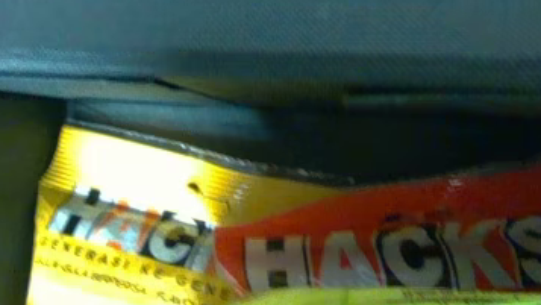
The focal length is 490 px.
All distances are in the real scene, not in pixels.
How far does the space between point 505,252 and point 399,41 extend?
74mm

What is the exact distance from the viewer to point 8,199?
0.162 meters

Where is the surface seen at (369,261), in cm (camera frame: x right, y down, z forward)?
(2.7, 3.0, 13.5)

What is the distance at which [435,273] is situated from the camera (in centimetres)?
13.3

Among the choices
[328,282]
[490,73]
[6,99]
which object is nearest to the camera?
[490,73]

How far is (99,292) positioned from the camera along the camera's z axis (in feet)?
0.502

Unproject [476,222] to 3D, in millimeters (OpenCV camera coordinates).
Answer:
(57, 19, 137)

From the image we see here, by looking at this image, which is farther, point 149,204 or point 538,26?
point 149,204

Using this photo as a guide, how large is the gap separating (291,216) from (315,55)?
0.060 metres

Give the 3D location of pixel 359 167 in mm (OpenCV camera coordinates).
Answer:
(31, 5, 172)

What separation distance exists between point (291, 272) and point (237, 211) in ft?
0.103

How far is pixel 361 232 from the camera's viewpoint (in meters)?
0.138

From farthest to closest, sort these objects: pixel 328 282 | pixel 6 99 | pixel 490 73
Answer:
1. pixel 6 99
2. pixel 328 282
3. pixel 490 73

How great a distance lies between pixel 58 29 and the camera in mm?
111

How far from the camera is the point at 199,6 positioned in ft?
0.353

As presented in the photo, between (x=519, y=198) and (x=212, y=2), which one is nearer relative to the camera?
(x=212, y=2)

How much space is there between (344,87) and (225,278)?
0.247 feet

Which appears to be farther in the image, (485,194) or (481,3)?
(485,194)

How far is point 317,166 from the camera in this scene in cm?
17.5

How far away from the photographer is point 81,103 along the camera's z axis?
190mm

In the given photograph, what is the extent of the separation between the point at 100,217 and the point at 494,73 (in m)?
0.131

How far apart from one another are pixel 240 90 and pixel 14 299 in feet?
0.373

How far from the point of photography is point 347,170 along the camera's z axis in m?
0.173
